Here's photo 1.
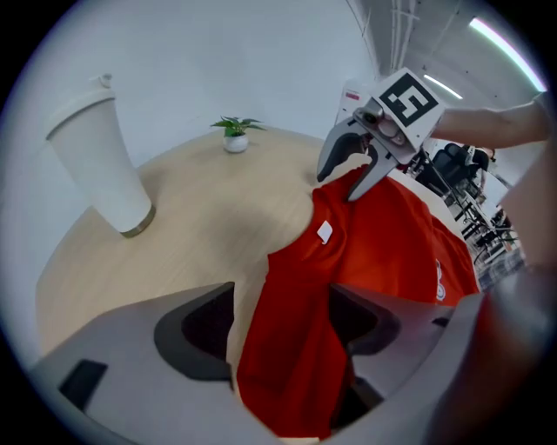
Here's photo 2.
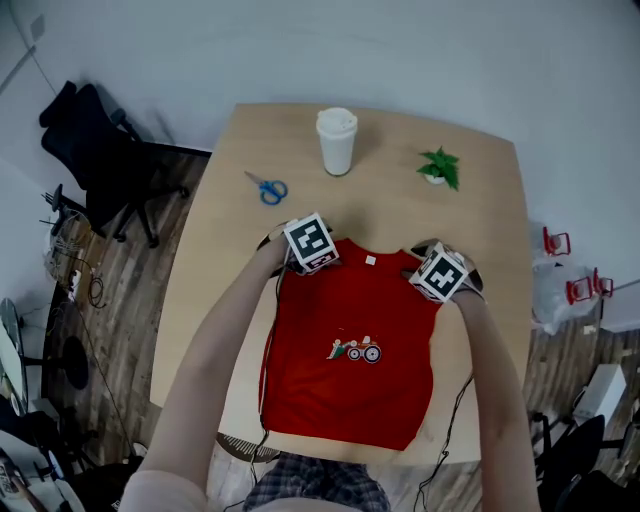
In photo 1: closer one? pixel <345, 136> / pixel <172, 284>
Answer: Pixel <172, 284>.
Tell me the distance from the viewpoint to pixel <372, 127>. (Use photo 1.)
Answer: Around 0.138 metres.
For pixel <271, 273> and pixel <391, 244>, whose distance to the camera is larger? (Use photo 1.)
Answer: Pixel <391, 244>.
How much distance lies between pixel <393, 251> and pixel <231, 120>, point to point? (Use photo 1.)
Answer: Around 0.401 metres.
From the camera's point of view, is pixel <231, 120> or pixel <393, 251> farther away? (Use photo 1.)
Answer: Pixel <231, 120>.
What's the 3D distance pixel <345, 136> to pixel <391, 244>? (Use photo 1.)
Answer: Around 0.173 metres.
